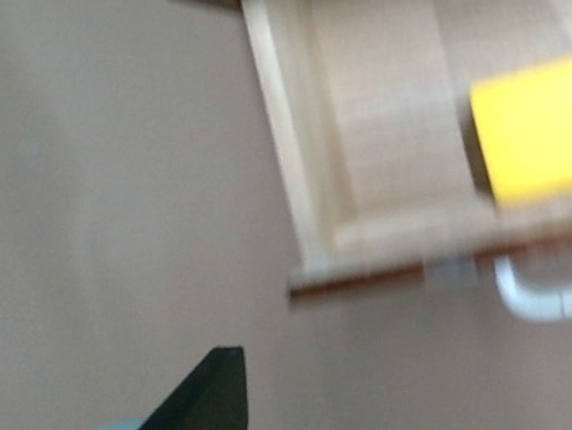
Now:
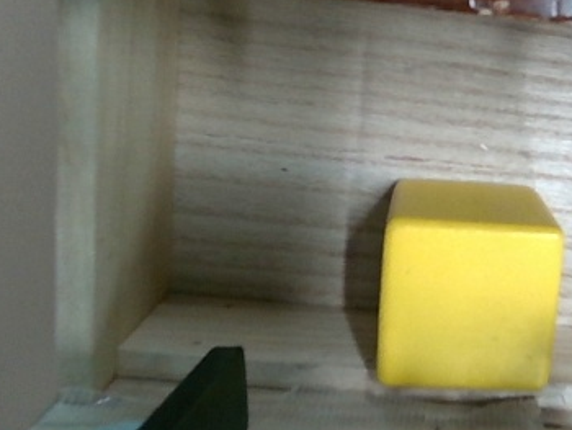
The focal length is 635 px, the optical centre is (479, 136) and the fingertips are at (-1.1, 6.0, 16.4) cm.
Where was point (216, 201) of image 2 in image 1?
[370, 138]
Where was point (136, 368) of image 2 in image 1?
[347, 245]
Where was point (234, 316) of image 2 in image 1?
[401, 208]
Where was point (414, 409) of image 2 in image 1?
[528, 218]
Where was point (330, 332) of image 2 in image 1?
[466, 199]
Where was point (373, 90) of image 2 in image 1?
[447, 27]
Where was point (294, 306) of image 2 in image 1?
[440, 193]
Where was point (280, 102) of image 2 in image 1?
[390, 60]
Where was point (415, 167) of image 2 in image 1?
[492, 72]
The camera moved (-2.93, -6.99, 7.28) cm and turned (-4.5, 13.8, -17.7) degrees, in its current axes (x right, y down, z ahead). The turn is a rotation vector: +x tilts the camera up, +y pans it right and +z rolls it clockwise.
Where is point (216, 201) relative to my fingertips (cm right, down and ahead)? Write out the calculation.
Same point in image 1: (370, 138)
Lens distortion: small
With the camera's turn undone = (370, 138) rotated by (4.5, -13.8, 17.7) degrees = (217, 26)
Shift in y = 26 - 201 = -175 px
Pixels from centre = 26 - 136 = -110 px
Depth = (focal length * move down - pixels from centre * move ahead) / shift = (635 * (-6.99) - (-110) * 7.28) / (-175) = (-4438.65 - (-800.8)) / (-175) = -3637.85 / (-175) = 20.8 cm
Right of the camera = (x - centre x) * depth / focal length = (216 - 479) * 20.8 / 635 = -8.6 cm
Down from the camera = (y - centre y) * depth / focal length = (201 - 136) * 20.8 / 635 = 2.1 cm
Offset = (right, down, depth) - fingertips = (-8.6, 2.1, 20.8) - (-1.1, 6.0, 16.4) = (-7.5, -3.9, 4.4) cm
Between the fingers? no
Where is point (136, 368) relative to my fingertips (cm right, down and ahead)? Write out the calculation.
Same point in image 1: (347, 245)
Lens distortion: small
With the camera's turn undone = (347, 245) rotated by (4.5, -13.8, 17.7) degrees = (157, 129)
Shift in y = 129 - 368 = -239 px
Pixels from centre = 129 - 136 = -7 px
Depth = (focal length * move down - pixels from centre * move ahead) / shift = (635 * (-6.99) - (-7) * 7.28) / (-239) = (-4438.65 - (-50.96)) / (-239) = -4387.69 / (-239) = 18.4 cm
Right of the camera: about -10.1 cm
Down from the camera: about 6.8 cm
Offset = (right, down, depth) - fingertips = (-10.1, 6.8, 18.4) - (-1.1, 6.0, 16.4) = (-9.0, 0.8, 2.0) cm
Between the fingers? no
